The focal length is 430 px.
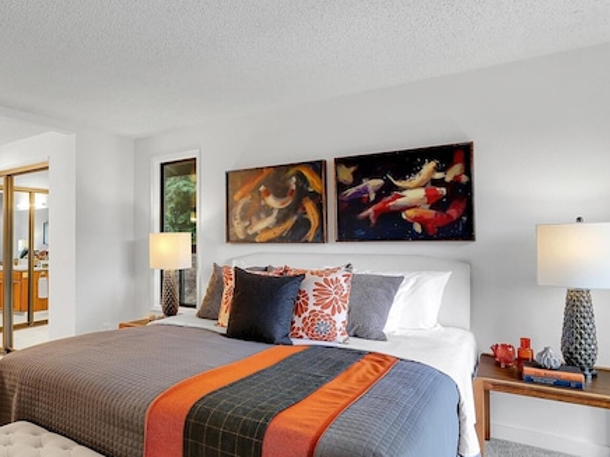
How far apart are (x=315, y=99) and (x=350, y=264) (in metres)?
1.41

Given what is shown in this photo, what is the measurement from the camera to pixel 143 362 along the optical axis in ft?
6.58

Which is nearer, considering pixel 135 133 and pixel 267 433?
pixel 267 433

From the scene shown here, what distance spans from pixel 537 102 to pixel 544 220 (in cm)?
75

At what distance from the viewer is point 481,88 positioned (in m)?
3.06

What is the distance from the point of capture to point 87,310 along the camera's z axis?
4035 mm

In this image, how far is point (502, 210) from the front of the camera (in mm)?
2999

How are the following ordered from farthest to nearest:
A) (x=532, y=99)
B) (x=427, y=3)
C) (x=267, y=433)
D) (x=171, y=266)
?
(x=171, y=266) > (x=532, y=99) > (x=427, y=3) > (x=267, y=433)

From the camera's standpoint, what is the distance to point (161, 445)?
1.53 m

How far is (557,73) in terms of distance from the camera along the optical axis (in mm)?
2857

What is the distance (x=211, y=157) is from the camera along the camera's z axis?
13.4 feet

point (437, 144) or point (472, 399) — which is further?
point (437, 144)

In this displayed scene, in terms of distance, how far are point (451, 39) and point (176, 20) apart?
1.57 meters

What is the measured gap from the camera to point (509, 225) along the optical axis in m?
2.98

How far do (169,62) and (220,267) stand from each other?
62.1 inches

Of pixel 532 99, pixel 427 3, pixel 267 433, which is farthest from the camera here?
pixel 532 99

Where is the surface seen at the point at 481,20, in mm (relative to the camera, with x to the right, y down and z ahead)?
(924, -1110, 2381)

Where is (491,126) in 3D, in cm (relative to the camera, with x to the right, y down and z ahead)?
(123, -69, 303)

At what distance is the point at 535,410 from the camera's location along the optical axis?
2.91 meters

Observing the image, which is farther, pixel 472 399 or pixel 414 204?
pixel 414 204

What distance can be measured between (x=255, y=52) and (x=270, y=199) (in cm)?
144

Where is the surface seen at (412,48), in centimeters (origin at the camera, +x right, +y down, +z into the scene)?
(64, -110, 267)

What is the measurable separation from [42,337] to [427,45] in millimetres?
5000
